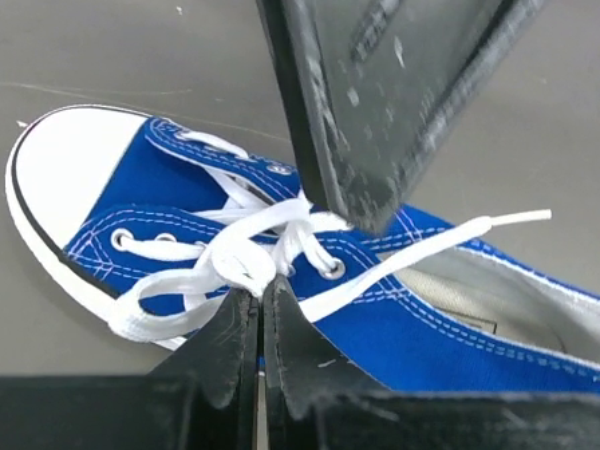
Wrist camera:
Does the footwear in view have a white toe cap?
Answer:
Yes, the toe cap is white.
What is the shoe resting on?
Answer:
The shoe is resting on a plain grey surface.
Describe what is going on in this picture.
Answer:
A blue canvas sneaker with white laces lies on a plain grey surface, with its toe pointing left. Dark gripper parts come in from the top and bottom of the view, and the tips at the bottom meet at the bow of the laces.
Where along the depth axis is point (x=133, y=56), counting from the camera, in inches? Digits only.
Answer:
11.5
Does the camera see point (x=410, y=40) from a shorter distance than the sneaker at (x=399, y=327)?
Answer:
yep
